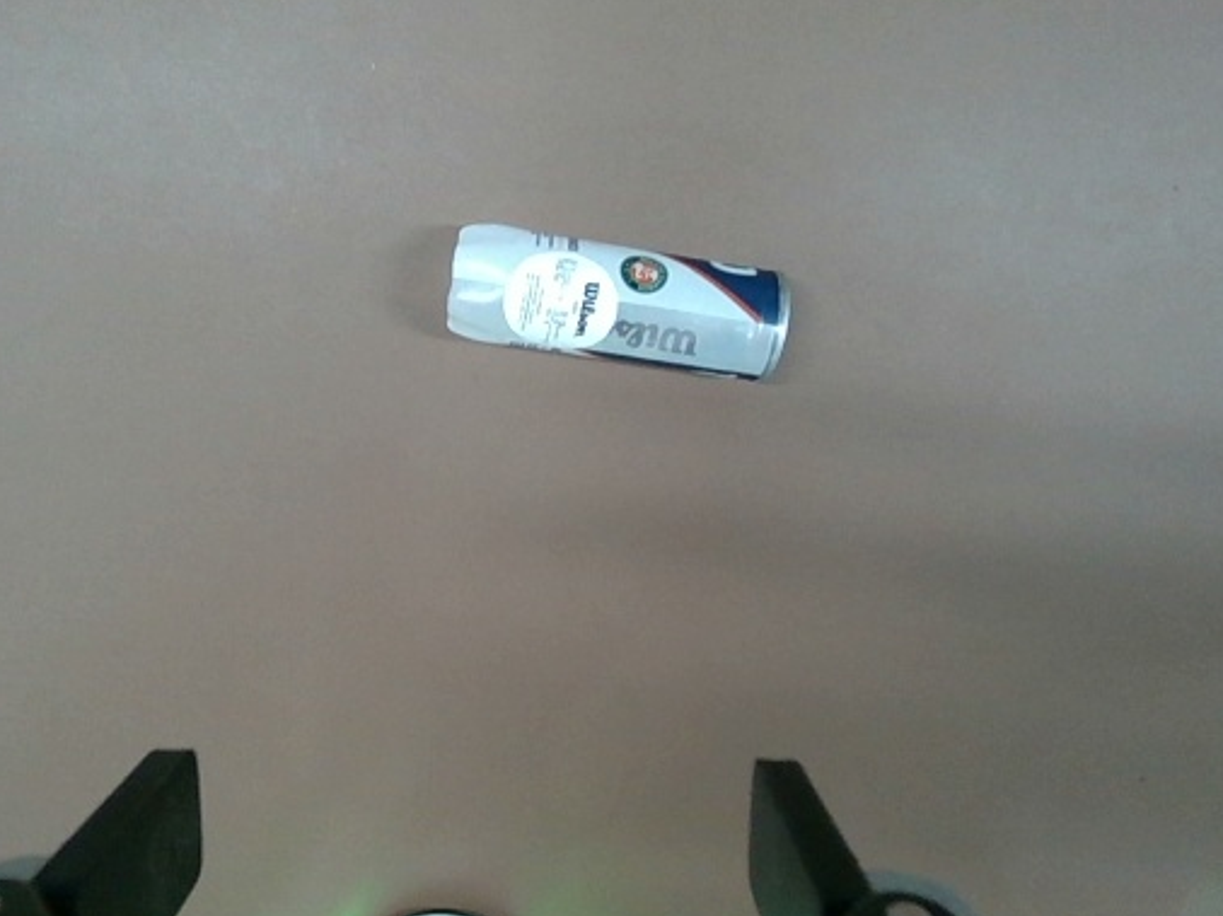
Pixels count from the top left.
the can actual length (m): 0.212
the can grip opening (m): 0.071
camera range to the can (m): 0.577
